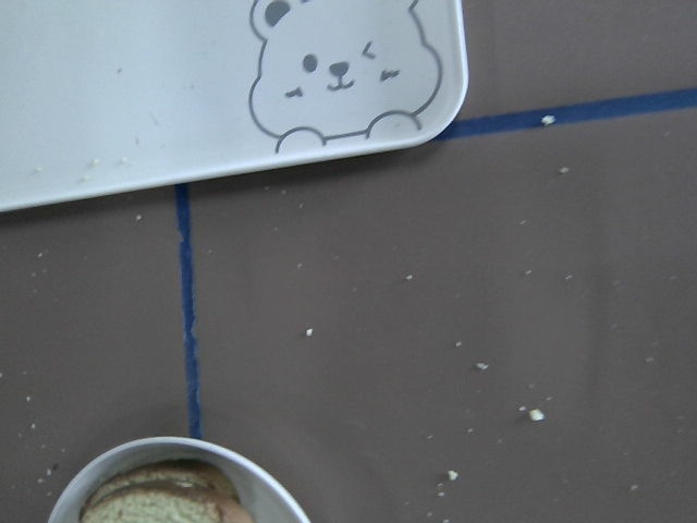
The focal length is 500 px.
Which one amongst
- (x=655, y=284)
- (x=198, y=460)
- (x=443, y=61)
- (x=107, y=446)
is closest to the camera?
(x=655, y=284)

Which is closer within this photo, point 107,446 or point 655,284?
point 655,284

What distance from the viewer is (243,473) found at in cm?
30.2

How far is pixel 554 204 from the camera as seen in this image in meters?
0.272

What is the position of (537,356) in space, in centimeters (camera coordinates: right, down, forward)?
(10.2, 5.3, 27.5)

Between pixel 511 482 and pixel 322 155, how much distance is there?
0.701ft

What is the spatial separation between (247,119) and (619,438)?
27.8cm

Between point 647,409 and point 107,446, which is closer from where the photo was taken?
point 647,409

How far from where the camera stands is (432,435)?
0.948 feet

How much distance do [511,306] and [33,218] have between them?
1.059 feet

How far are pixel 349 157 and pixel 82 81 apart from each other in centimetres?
19.4

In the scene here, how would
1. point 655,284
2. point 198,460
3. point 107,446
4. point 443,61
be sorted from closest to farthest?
point 655,284 < point 443,61 < point 198,460 < point 107,446

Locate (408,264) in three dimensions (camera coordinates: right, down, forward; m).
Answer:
(0.034, 0.003, 0.291)

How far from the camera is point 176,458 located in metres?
0.305

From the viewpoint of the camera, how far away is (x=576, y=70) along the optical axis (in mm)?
269

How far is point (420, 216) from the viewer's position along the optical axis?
0.289 metres

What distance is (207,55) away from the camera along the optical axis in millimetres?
316

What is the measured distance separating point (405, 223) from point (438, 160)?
0.040 meters

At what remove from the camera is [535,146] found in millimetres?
274

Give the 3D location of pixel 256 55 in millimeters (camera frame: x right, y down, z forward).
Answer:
(-57, -126, 309)

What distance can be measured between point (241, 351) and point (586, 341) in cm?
20.1

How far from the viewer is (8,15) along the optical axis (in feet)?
1.160

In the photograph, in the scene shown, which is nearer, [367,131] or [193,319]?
[367,131]
